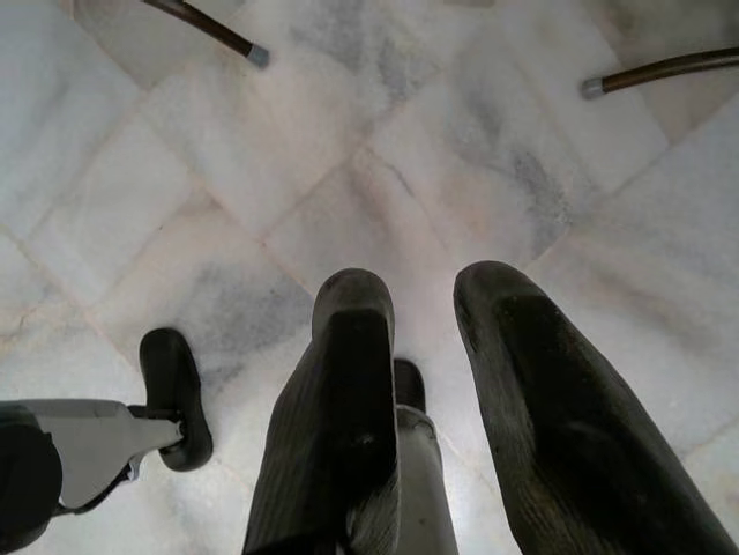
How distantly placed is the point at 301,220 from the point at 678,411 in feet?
1.863

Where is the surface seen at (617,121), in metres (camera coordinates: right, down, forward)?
(0.341, -0.208, 0.640)

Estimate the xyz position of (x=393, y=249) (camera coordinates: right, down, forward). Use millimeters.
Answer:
(32, -33, 647)

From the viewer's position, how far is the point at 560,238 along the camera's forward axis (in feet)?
2.084

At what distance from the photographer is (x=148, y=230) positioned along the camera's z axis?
2.177ft

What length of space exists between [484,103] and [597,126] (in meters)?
0.158

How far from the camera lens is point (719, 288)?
2.039ft

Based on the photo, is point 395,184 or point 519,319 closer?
point 519,319

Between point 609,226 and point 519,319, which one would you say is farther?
point 609,226

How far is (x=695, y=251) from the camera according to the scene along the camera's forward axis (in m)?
0.626

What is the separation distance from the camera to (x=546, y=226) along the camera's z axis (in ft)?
2.090

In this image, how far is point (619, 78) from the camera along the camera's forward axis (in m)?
0.606

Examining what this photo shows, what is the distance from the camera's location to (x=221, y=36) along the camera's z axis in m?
0.613

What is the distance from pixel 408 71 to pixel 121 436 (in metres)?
0.569

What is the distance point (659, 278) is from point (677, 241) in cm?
5.6

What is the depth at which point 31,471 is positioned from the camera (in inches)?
12.24

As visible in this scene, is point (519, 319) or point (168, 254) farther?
point (168, 254)

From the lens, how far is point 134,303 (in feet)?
2.160

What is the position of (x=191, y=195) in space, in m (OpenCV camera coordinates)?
(-0.255, -0.110, 0.663)

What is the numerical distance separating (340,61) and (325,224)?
0.772 feet

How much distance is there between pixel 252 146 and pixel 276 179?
6.1 cm
